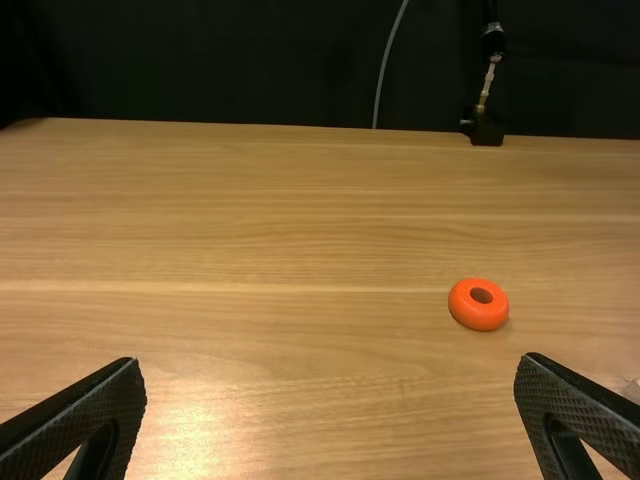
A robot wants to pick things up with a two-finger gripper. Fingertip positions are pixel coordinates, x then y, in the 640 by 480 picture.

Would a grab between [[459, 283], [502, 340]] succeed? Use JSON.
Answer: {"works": true}

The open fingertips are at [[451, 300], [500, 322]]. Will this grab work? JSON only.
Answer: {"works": false, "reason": "too_narrow"}

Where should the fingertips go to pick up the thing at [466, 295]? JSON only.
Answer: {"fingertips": [[434, 293], [519, 330]]}

